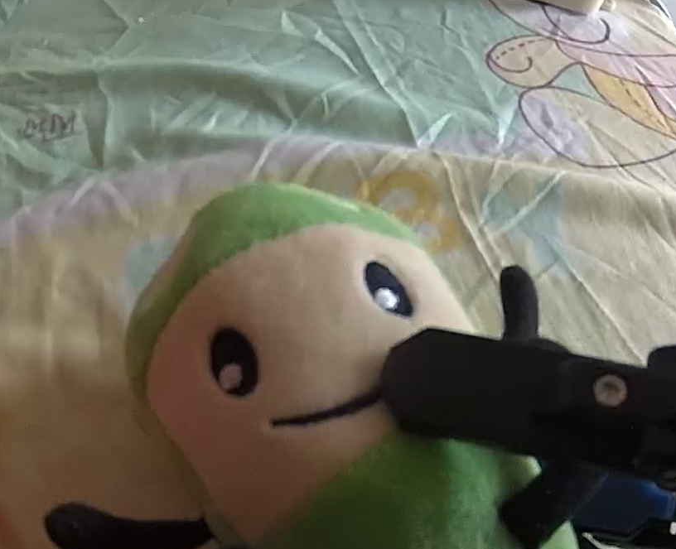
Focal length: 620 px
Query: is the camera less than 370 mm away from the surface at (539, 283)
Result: yes
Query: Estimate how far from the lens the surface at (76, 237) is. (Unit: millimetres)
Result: 213
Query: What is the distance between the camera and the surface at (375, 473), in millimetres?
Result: 97
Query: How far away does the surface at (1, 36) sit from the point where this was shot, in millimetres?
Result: 300
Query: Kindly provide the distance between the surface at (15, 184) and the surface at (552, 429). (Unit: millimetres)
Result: 229
